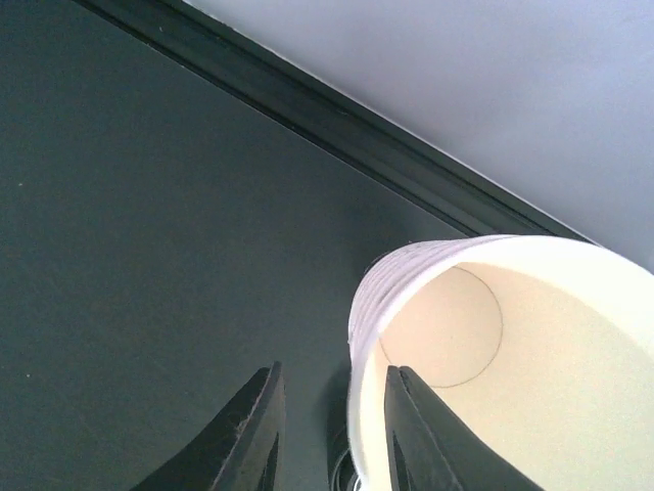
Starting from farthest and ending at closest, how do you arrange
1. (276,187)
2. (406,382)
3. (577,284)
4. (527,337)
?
(276,187)
(527,337)
(577,284)
(406,382)

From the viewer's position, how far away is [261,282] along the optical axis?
0.328 meters

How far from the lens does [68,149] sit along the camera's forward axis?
1.075 ft

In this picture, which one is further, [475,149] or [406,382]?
[475,149]

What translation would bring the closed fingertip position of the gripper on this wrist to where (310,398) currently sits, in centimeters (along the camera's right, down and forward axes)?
(-1.3, 9.3, 23.6)

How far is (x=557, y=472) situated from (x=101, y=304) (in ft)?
1.100

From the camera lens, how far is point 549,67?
0.885 ft

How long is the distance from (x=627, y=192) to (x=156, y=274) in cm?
37.2

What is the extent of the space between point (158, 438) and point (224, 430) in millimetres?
333

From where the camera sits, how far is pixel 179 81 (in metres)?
0.321

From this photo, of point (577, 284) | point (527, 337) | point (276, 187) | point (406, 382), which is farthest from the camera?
point (276, 187)

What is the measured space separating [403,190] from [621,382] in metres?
0.231

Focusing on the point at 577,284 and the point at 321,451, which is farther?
the point at 321,451

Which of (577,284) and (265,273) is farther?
(265,273)

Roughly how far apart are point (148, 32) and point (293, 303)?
25.5 cm

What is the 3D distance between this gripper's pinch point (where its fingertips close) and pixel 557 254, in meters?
0.066

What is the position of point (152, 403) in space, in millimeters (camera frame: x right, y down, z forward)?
(-145, 133, 338)

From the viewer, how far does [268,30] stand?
32.0 centimetres

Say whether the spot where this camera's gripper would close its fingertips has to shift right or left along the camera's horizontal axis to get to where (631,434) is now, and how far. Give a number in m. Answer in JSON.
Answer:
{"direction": "right", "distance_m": 0.081}

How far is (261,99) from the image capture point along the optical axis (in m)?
0.325

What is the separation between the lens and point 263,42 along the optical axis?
1.085 ft

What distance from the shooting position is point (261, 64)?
330 millimetres

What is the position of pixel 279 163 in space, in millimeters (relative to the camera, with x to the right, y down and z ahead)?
(-35, -67, 321)

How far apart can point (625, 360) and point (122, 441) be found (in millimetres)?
372

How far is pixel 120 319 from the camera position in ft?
1.097

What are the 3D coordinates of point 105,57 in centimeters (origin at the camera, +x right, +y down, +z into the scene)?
(-17.7, -15.4, 32.2)

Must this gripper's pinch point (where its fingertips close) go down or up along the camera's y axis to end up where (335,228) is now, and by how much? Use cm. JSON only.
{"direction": "up", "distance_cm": 4.8}
